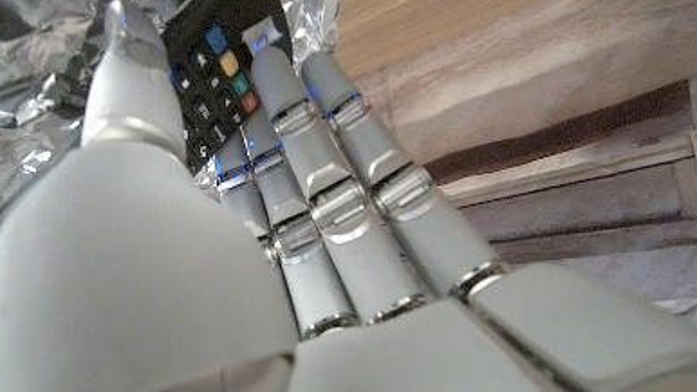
Operator: How far from the camera would you say the spot at pixel (490, 96) is (mm)? A rough figure will do.
Robot: 570 mm
Operator: The spot at pixel (499, 96) vs the spot at pixel (631, 244): is the first one farther from the camera?
Robot: yes
Operator: Given 800 mm, is the spot at pixel (446, 156) nearer the camera than that?
Robot: yes
Operator: is the spot at pixel (492, 120) closer than 290 mm to the camera
Robot: no
Operator: From this vantage point, how far off is the spot at pixel (529, 56) (mm)? A rough figure will do.
Robot: 548 mm
Operator: Find the depth of the spot at pixel (510, 217). In mm, please. A rough figure will do.
Robot: 548 mm
